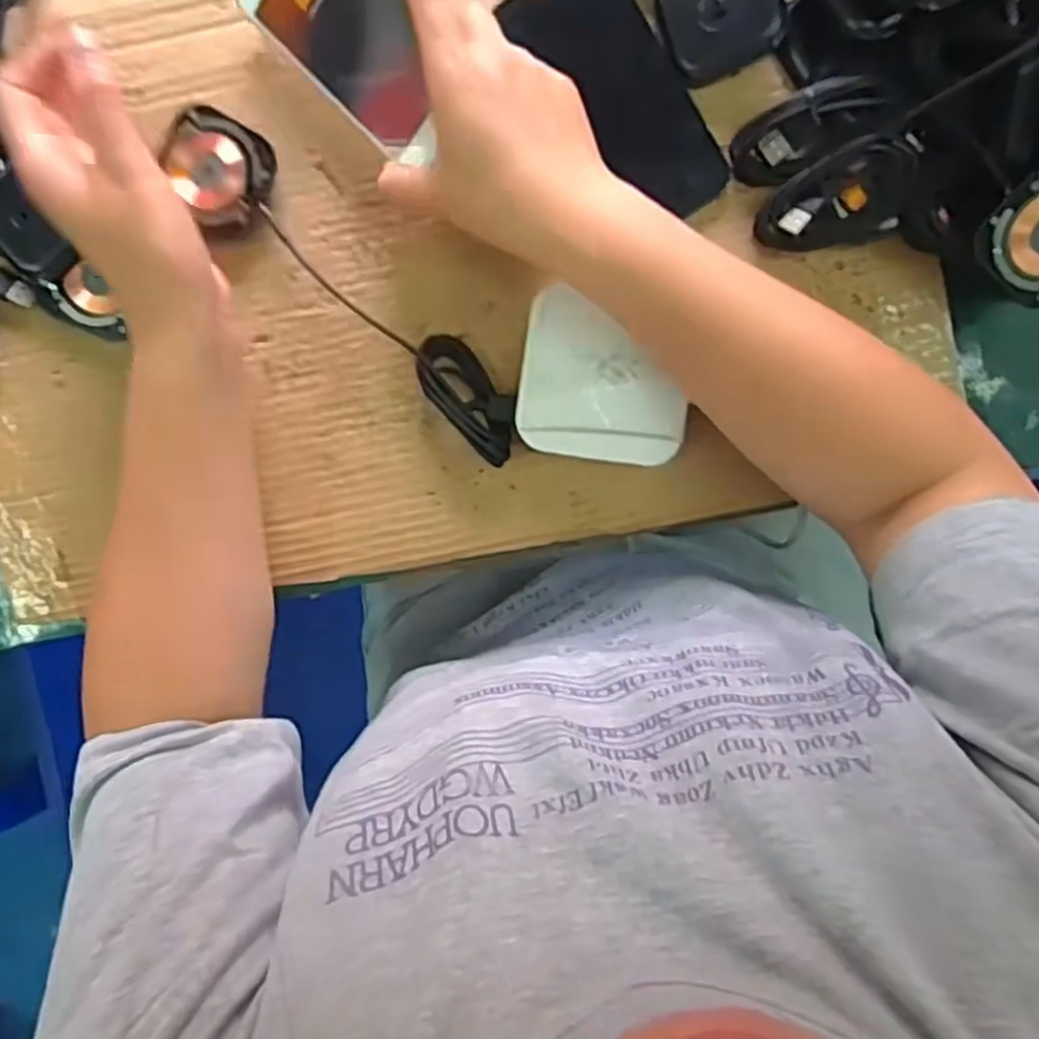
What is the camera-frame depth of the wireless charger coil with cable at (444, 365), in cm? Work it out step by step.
Opposite edges: (172, 120), (506, 461)
Physical span across the view ~ 25.4 cm
Span in the image = sqrt((506 - 172)**2 + (461 - 120)**2) = 477 px
Focal length ~ 730 px
Distance from the camera = focal length * physical span / span in the image = 730 * 25.4 / 477 = 38.9 cm
